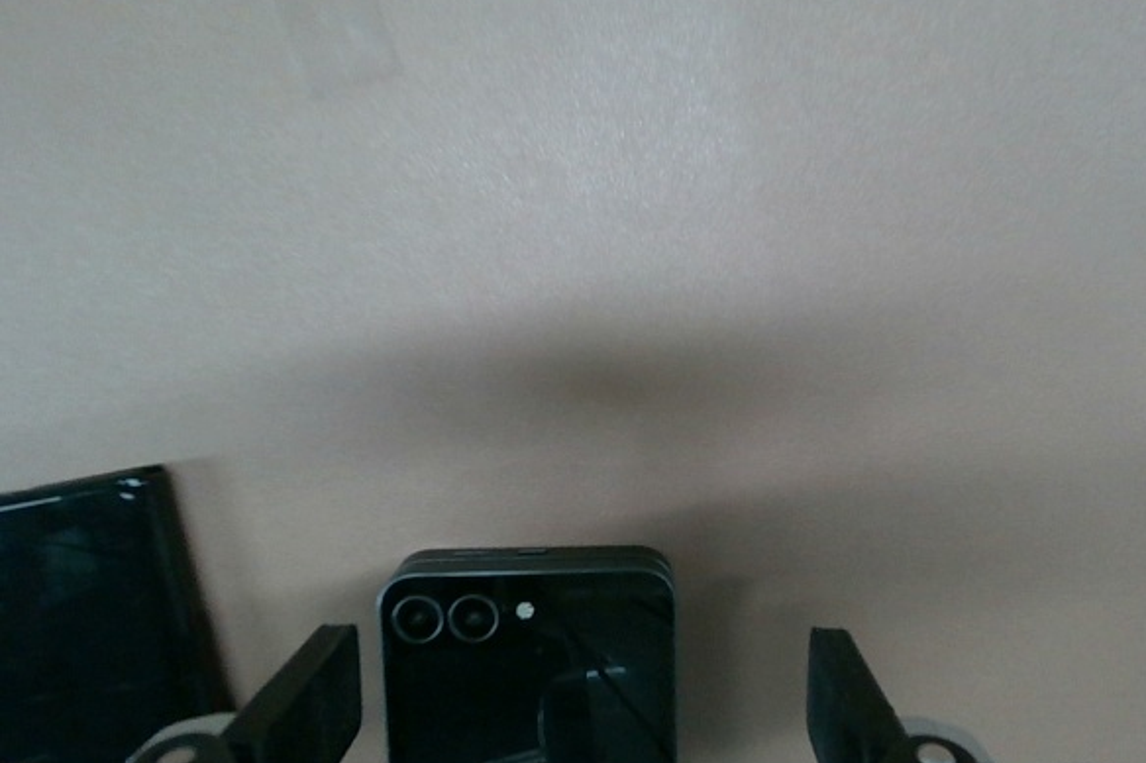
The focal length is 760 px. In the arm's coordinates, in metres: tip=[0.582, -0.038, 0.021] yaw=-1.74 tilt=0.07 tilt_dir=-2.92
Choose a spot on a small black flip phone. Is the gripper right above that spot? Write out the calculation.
Small black flip phone: pixel (526, 681)
Where the gripper would land: (587, 623)
Offset right in the image ≈ -0.015 m
Offset up in the image ≈ -0.014 m
Image right, in the arm's axes = (cos(yaw), sin(yaw)) = (cos(-1.74), sin(-1.74)) = (-0.168, -0.986)
Image up, in the arm's axes = (-sin(yaw), cos(yaw)) = (0.986, -0.168)
Move = offset right · image right + offset up · image up = -0.015 · (-0.168, -0.986) + (-0.014) · (0.986, -0.168) = (-0.011, 0.017) m
Target = tip + move = (0.582, -0.038) + (-0.011, 0.017) = (0.571, -0.021) m
Length of the move = √((-0.011)² + 0.017²) = 0.02025 m
Lined up (within 0.02 m)? 0.02025 ≥ 0.02, so no
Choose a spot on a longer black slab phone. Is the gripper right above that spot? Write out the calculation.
Longer black slab phone: pixel (91, 612)
Where the gripper would land: (587, 623)
Offset right in the image ≈ -0.121 m
Offset up in the image ≈ 0.001 m
Image right, in the arm's axes = (cos(yaw), sin(yaw)) = (cos(-1.74), sin(-1.74)) = (-0.168, -0.986)
Image up, in the arm's axes = (-sin(yaw), cos(yaw)) = (0.986, -0.168)
Move = offset right · image right + offset up · image up = -0.121 · (-0.168, -0.986) + 0.001 · (0.986, -0.168) = (0.021, 0.119) m
Target = tip + move = (0.582, -0.038) + (0.021, 0.119) = (0.603, 0.081) m
Length of the move = √(0.021² + 0.119²) = 0.121 m
Lined up (within 0.02 m)? 0.121 ≥ 0.02, so no
